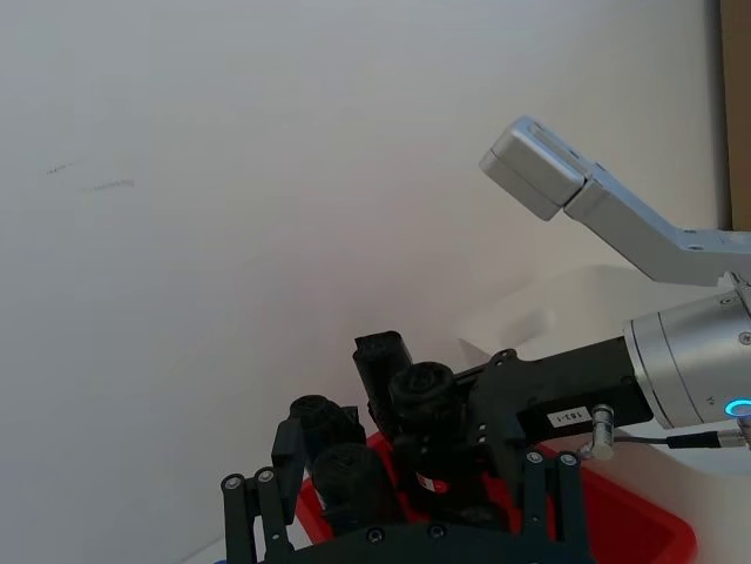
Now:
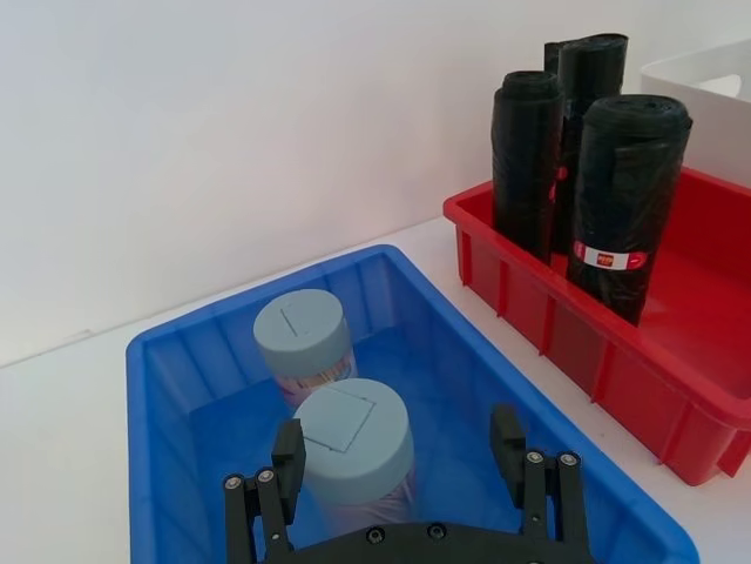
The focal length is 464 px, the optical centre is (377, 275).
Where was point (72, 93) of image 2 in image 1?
out of view
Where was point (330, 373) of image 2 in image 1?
out of view
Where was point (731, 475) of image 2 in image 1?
out of view
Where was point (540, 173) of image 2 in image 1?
hidden
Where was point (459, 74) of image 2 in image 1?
[307, 360]
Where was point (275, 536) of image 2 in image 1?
on the gripper
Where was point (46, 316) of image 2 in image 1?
out of view
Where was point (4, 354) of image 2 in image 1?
out of view
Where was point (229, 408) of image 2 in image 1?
out of view
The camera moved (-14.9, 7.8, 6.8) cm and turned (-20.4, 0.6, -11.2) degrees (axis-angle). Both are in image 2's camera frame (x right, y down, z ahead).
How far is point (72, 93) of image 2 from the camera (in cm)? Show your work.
Match in image 1: out of view, so can't triangulate
Estimated depth ~ 30.1 cm
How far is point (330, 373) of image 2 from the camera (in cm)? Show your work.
Match in image 1: out of view, so can't triangulate
Estimated depth ~ 24.3 cm
